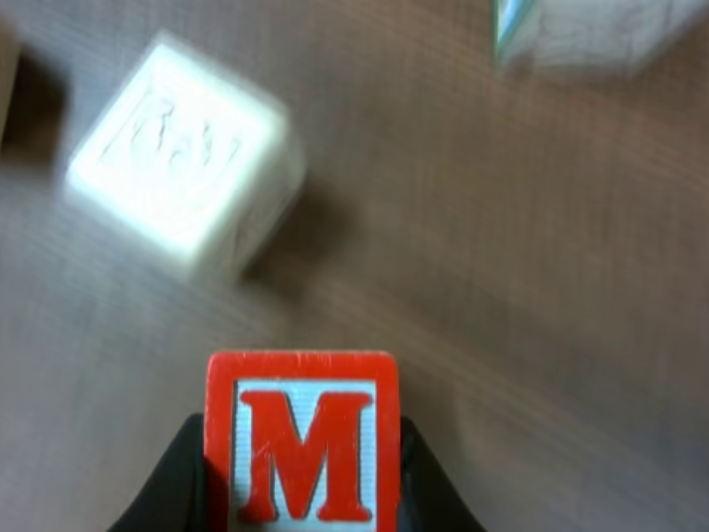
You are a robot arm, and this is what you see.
shift to point the fingers at the block at 303,407 (mm; use signs: + is left and up):
(+0, +24)
the block at 303,407 z distance from camera (mm):
69
